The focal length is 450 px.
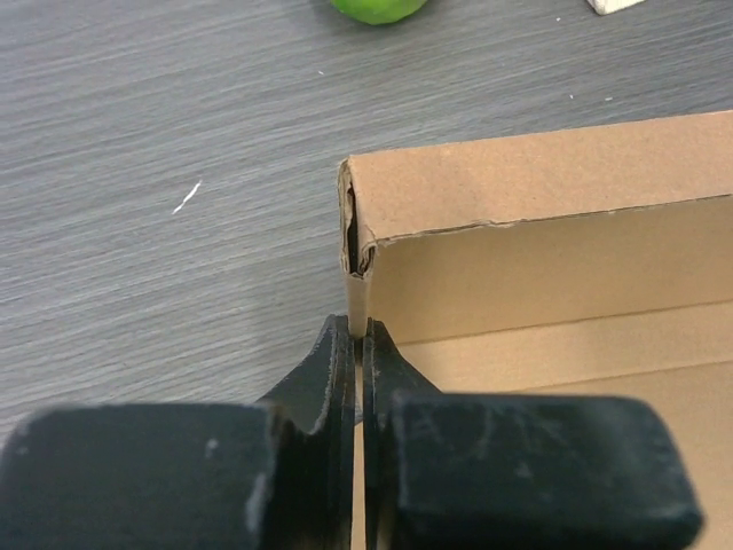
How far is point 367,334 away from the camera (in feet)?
0.422

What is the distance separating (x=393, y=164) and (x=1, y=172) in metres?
0.286

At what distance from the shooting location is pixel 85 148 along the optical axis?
0.273 meters

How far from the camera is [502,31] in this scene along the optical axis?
0.923ft

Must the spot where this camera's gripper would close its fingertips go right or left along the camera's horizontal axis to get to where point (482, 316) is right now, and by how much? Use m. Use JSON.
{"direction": "right", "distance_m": 0.054}

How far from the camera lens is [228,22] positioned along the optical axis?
0.294 meters

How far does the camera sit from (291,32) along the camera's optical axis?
0.289m

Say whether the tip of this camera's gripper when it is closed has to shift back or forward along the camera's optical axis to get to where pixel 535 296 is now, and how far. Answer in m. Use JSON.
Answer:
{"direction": "forward", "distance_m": 0.038}

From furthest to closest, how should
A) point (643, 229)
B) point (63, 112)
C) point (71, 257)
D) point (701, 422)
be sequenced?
point (63, 112) → point (71, 257) → point (701, 422) → point (643, 229)

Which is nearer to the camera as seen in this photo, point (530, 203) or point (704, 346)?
point (530, 203)

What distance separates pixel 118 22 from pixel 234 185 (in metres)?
0.153

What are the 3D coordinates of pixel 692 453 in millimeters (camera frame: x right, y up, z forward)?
(152, -82, 208)

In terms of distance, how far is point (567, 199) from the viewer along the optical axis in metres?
0.096

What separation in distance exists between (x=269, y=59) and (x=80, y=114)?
0.406 ft

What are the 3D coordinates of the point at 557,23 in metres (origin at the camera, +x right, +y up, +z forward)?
(0.120, 0.160, 0.281)

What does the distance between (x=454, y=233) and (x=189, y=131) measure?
23.3cm

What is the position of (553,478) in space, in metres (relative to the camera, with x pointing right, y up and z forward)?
(0.013, -0.014, 0.031)

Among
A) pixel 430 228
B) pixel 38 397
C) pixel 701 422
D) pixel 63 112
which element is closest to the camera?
pixel 430 228

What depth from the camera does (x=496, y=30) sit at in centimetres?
28.2

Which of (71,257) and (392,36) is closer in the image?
(71,257)

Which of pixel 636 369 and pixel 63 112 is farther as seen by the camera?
pixel 63 112

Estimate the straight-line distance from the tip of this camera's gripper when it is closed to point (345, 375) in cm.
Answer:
5.0

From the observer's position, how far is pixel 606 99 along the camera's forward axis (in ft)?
0.868

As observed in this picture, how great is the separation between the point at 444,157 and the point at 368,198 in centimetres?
2.2

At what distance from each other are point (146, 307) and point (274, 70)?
16.4 cm

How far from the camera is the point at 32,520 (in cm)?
2.9

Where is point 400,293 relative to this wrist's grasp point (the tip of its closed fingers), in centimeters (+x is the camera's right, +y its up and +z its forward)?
(1.5, 1.2, 1.7)
